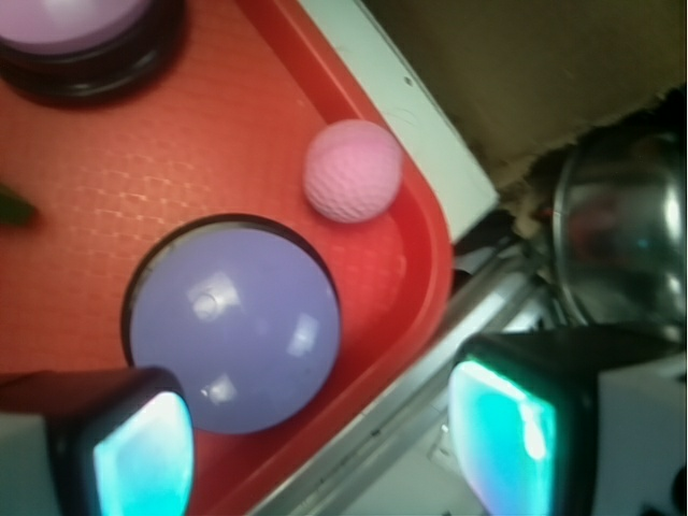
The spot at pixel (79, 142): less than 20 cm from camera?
yes
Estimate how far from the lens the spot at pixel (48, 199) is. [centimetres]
approx. 13.7 cm
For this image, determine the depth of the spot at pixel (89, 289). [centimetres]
approx. 13.9 cm
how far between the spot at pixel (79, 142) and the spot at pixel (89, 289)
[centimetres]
approx. 6.2 cm
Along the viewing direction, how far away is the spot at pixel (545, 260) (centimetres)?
approx. 16.8 cm
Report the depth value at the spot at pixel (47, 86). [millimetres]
approx. 131 mm
